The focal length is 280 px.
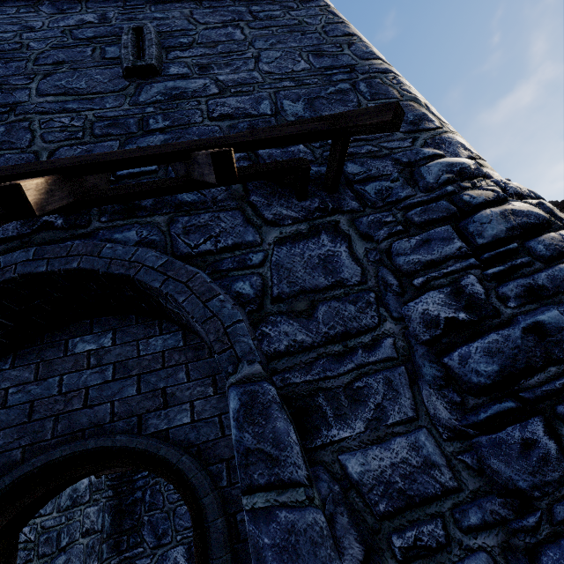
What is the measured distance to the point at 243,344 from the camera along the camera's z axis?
205cm

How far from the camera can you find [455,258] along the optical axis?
7.69 feet

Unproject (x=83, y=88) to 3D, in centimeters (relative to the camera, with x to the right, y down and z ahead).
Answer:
(-276, -269, 392)

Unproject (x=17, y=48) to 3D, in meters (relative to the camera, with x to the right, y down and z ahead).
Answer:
(-4.24, -3.75, 4.52)

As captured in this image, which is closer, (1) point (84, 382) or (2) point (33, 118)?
(1) point (84, 382)

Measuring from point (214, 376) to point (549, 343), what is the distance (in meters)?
2.72

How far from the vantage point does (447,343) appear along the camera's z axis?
6.76 ft

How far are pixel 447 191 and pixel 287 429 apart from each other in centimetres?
262

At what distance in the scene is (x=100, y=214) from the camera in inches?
108

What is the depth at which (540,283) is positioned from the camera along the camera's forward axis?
2158mm

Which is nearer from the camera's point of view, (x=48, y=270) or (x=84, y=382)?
(x=48, y=270)

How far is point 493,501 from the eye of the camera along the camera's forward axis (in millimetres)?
1656

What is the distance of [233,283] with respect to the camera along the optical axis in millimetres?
2377

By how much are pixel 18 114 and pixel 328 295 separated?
14.9 feet

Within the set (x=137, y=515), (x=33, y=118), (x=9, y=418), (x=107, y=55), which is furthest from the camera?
(x=137, y=515)

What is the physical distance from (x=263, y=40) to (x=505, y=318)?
550cm

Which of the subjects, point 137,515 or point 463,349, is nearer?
point 463,349

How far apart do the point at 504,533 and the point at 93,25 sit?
8.24 meters

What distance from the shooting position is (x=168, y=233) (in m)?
2.64

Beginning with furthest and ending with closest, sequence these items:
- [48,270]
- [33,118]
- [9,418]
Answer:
1. [33,118]
2. [9,418]
3. [48,270]

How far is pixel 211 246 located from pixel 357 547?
2308 millimetres

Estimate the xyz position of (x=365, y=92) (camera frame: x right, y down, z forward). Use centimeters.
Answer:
(118, -267, 398)

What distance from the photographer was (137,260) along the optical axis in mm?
2375
